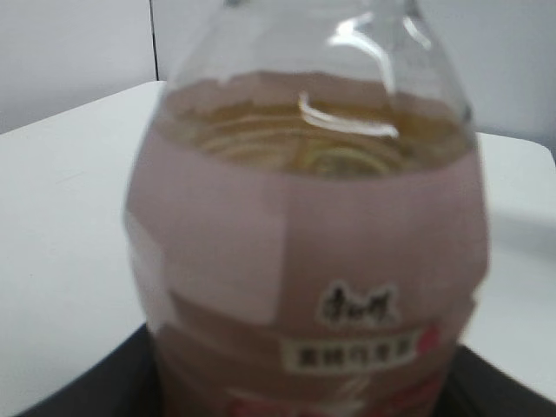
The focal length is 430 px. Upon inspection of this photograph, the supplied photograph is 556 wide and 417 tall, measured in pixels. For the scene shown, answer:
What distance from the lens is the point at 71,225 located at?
1.024 ft

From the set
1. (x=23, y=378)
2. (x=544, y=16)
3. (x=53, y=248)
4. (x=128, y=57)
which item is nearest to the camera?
(x=23, y=378)

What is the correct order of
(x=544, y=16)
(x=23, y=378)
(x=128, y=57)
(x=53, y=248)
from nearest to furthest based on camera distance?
(x=23, y=378) < (x=53, y=248) < (x=544, y=16) < (x=128, y=57)

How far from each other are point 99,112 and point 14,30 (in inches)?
5.25

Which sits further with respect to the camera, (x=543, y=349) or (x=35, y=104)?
(x=35, y=104)

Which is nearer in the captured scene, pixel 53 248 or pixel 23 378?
pixel 23 378

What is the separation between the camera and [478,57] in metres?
0.522

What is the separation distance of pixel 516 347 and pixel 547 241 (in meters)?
0.130

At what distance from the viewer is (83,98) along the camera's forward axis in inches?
24.35

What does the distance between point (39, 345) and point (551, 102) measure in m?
0.562

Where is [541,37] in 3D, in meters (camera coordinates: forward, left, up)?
(0.485, -0.297, 0.176)

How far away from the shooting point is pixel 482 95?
21.18 inches

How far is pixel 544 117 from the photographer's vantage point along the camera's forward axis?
52.0 centimetres

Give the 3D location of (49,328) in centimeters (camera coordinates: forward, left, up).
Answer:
(22.8, 12.1, -7.1)

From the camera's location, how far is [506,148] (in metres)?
0.494

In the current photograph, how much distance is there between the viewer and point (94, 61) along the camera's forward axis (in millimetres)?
616

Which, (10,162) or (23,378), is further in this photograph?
(10,162)

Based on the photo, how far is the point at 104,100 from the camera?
22.31 inches

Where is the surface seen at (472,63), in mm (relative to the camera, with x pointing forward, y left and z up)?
(528, -238, 160)

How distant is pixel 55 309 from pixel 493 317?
0.254 metres

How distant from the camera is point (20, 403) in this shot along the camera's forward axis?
18.9 cm

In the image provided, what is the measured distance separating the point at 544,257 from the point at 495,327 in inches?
3.88

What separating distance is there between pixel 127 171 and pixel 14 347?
0.206 meters
